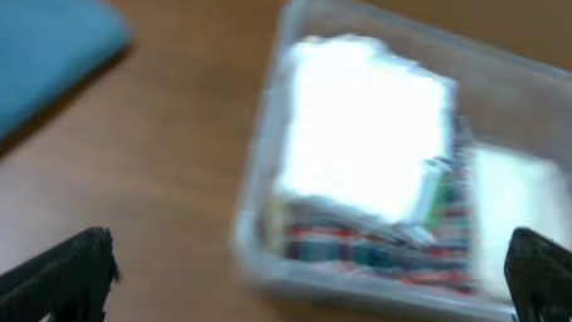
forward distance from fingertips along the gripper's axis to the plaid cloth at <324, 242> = 168 millimetres
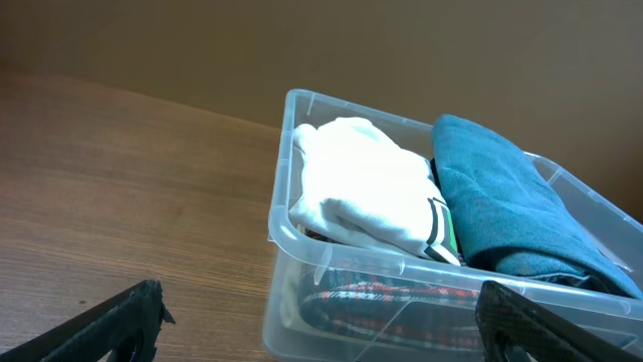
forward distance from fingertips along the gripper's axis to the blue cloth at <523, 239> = 144 millimetres
